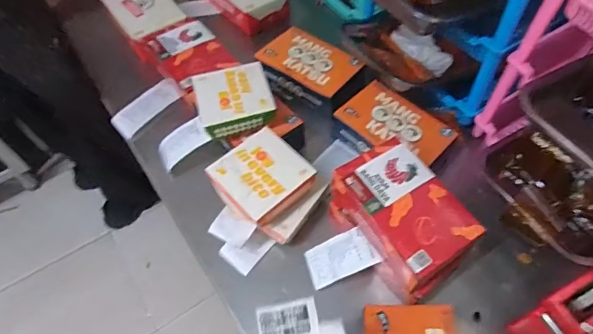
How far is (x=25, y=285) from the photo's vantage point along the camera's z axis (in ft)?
4.918

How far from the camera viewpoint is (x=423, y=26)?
572 millimetres

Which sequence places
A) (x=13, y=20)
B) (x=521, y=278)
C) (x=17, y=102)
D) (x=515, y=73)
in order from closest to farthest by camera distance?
1. (x=515, y=73)
2. (x=521, y=278)
3. (x=13, y=20)
4. (x=17, y=102)

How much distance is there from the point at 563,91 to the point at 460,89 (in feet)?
0.656

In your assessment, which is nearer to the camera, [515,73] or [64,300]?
[515,73]

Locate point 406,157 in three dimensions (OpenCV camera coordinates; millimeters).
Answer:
(150, -12, 556)

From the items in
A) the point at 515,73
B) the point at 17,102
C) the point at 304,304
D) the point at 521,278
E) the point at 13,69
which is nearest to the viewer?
the point at 304,304

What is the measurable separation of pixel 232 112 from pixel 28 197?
4.500ft

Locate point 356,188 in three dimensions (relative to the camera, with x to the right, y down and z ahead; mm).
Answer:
(78, 27, 534)

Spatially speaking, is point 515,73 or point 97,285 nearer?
point 515,73

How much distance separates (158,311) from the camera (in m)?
1.600

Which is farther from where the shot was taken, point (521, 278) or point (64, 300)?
point (64, 300)

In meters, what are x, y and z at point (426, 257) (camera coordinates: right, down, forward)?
(0.151, 0.104, 0.479)

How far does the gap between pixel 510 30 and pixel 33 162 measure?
1.624m

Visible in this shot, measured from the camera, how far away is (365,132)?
2.181 feet

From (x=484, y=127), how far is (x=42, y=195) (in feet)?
5.330

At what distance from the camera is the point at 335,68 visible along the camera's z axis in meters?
0.742

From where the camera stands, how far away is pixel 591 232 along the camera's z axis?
0.572m

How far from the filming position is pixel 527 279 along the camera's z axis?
63.0 centimetres

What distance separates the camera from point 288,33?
2.688ft

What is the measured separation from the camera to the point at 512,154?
63.4cm

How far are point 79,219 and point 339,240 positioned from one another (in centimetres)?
155.7

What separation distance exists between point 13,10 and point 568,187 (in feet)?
4.046
